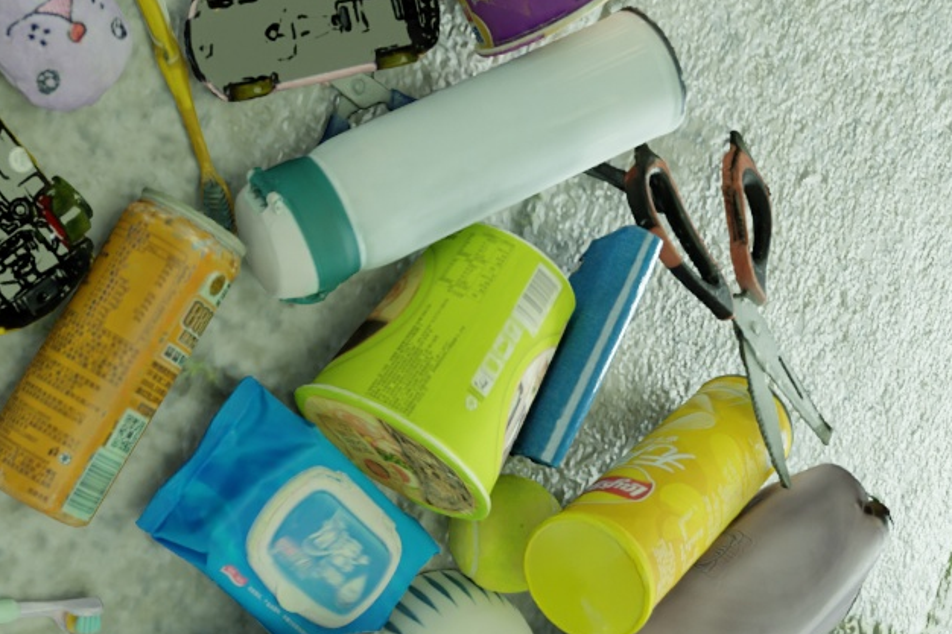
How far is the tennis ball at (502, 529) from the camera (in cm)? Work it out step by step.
Opposite edges: (524, 477), (479, 586)
Actual size parallel to the image plane ≈ 6.5 cm
Apparent size = √((524 - 479)² + (586 - 477)²) = 118 px
Focal length ≈ 1400 px
Depth = focal length · actual size / apparent size = 1400 · 6.5 / 118 = 77.1 cm
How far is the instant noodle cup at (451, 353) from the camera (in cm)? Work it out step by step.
Opposite edges: (556, 267), (368, 476)
Actual size parallel to the image plane ≈ 14.2 cm
Apparent size = √((556 - 368)² + (476 - 267)²) = 281 px
Depth = focal length · actual size / apparent size = 1400 · 14.2 / 281 = 70.7 cm
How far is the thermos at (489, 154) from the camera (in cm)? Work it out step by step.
Opposite edges: (247, 251), (679, 61)
Actual size parallel to the image plane ≈ 22.7 cm
Apparent size = √((679 - 247)² + (251 - 61)²) = 472 px
Depth = focal length · actual size / apparent size = 1400 · 22.7 / 472 = 67.3 cm
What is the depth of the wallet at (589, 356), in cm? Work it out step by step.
Opposite edges: (635, 224), (529, 460)
Actual size parallel to the image plane ≈ 13.9 cm
Apparent size = √((635 - 529)² + (460 - 224)²) = 259 px
Depth = focal length · actual size / apparent size = 1400 · 13.9 / 259 = 75.1 cm
